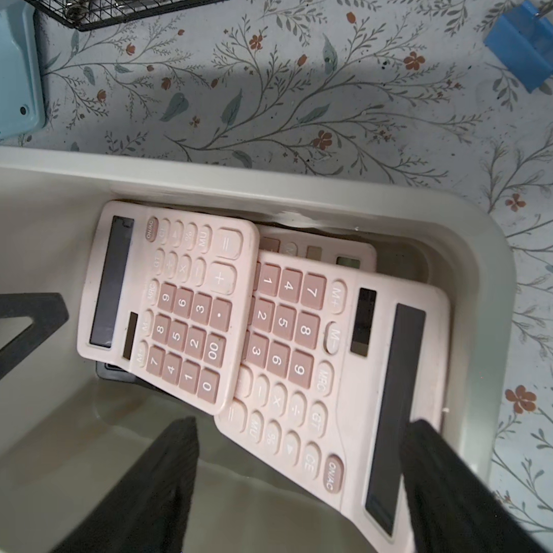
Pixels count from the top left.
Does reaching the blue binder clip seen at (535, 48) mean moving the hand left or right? Right.
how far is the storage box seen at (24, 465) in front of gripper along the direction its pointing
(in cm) Roughly 8.0 centimetres.
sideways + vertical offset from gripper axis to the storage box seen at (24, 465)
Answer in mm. Go 190 millimetres left and 143 millimetres down.
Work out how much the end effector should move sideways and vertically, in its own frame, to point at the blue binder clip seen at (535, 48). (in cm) It's 15.5 centimetres right and 9.4 centimetres up.
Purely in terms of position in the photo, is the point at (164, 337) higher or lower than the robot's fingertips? The point at (164, 337) is higher in the photo.
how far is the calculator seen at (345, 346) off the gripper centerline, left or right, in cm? About 2.2 centimetres right, I think.
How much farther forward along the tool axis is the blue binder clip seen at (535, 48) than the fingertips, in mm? The blue binder clip seen at (535, 48): 198 millimetres.
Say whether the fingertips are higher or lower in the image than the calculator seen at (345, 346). In the image, the fingertips appear lower than the calculator seen at (345, 346).
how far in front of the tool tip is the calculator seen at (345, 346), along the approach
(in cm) Still 7.6 centimetres.
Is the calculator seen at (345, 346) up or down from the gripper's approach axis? It's down in the gripper's frame.
